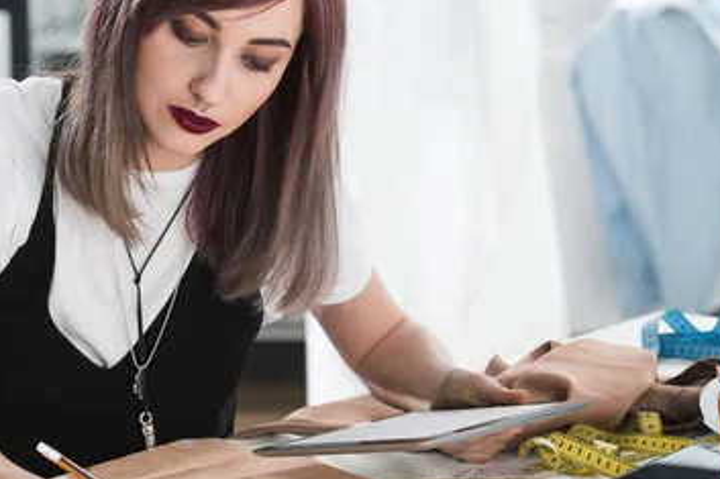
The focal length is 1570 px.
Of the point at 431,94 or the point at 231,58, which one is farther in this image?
the point at 431,94

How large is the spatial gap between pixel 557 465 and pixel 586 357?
7.6 inches

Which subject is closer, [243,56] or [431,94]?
[243,56]

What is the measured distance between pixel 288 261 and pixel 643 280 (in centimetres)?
230

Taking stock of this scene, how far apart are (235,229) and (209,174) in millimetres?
68

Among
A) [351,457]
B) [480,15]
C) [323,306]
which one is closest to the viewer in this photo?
[351,457]

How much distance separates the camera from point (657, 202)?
12.5 feet

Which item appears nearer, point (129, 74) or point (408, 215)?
point (129, 74)

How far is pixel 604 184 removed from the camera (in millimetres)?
3843

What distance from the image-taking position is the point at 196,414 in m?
1.76

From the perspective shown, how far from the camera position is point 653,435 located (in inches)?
60.6

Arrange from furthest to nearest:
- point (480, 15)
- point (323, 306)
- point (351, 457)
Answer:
point (480, 15), point (323, 306), point (351, 457)

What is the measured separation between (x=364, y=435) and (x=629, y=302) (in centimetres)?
266

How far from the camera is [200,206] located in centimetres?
173

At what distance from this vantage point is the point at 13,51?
3789mm

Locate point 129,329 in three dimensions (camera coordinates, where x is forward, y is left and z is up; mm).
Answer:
(1674, 248, -96)

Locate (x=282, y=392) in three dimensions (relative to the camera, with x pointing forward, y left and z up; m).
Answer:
(4.10, 0.20, -0.40)

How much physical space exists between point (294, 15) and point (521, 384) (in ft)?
1.43

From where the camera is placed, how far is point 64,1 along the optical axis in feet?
13.6

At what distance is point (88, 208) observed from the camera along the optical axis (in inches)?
63.8

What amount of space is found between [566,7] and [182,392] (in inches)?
102

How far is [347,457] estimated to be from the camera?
1455mm

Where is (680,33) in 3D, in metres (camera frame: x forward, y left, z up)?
(3.76, -0.76, 0.49)
